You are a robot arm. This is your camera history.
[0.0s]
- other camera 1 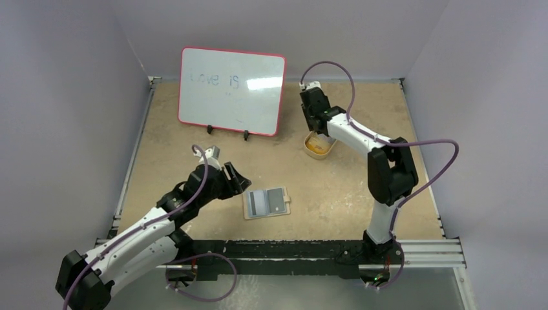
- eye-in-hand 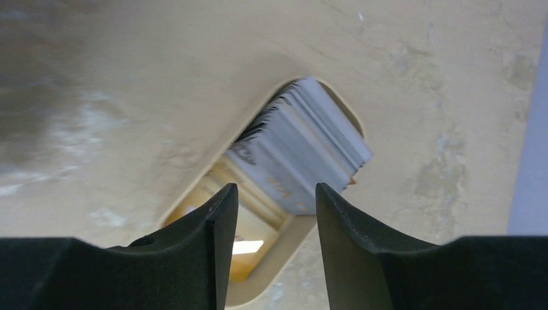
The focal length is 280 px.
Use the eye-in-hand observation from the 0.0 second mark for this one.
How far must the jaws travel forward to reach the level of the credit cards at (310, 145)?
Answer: 5.3 centimetres
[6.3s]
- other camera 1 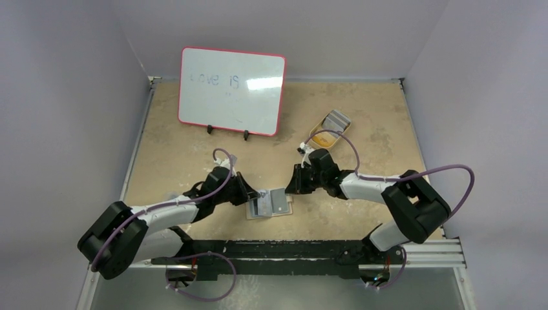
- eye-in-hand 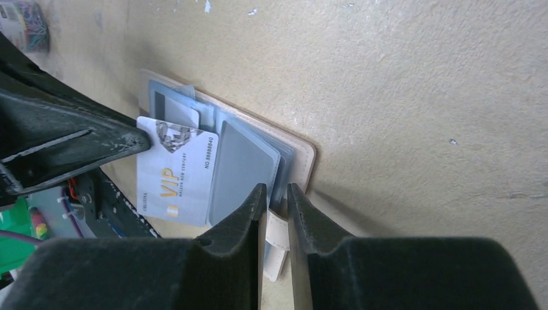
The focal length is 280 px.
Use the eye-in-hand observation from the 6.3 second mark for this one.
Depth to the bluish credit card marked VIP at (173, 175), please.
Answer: 20.0 centimetres
